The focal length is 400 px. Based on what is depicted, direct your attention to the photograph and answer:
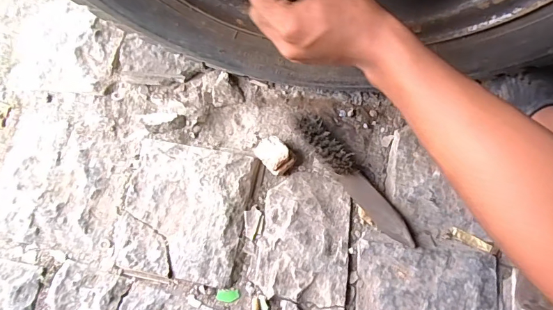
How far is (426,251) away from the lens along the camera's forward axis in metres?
0.529

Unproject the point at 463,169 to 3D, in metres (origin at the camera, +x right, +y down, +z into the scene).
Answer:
(0.135, 0.010, 0.291)

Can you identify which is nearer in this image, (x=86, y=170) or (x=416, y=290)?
(x=416, y=290)

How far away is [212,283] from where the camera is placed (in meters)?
0.520

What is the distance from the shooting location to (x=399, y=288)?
51.2cm

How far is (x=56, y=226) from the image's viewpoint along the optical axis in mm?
543

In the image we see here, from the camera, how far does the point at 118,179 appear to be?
568 millimetres

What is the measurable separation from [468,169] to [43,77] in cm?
61.2

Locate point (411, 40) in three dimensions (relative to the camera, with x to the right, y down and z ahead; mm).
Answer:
(110, -93, 325)

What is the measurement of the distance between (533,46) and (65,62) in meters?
0.626

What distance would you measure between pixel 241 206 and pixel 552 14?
0.404 metres

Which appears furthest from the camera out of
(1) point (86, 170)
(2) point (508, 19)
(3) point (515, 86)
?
(1) point (86, 170)

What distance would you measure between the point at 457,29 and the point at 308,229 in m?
0.299

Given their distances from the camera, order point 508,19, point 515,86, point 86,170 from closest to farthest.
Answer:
point 508,19, point 515,86, point 86,170

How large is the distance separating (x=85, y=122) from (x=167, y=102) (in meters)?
0.122

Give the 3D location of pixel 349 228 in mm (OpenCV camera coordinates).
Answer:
(98, 99, 542)

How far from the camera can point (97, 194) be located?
22.01 inches

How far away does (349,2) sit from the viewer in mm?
335

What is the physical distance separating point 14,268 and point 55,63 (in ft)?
1.001

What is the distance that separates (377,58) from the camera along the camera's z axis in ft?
1.113

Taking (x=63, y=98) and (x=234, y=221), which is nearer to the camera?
(x=234, y=221)

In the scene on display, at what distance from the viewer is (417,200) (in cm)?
54.2

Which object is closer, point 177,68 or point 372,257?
point 372,257
